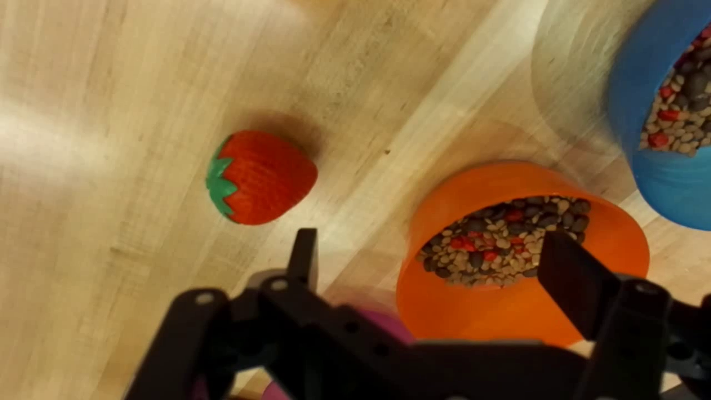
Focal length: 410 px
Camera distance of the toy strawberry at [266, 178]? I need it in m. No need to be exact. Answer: The depth is 0.18 metres.
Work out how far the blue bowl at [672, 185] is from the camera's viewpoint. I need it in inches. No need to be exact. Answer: The camera is 8 inches from the blue bowl at [672, 185].
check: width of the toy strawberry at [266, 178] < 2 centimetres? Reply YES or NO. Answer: NO
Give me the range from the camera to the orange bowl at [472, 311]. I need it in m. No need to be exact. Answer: The camera is 0.26 metres from the orange bowl at [472, 311].
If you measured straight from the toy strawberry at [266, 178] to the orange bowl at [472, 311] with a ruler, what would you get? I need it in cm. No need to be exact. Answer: Around 16 centimetres, point to point.
